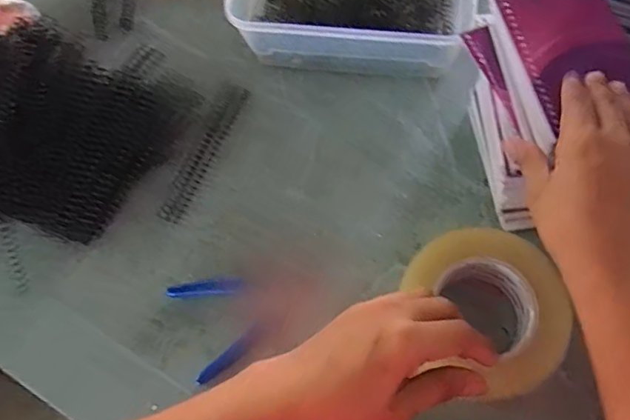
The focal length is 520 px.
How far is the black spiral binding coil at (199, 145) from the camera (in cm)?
50.3
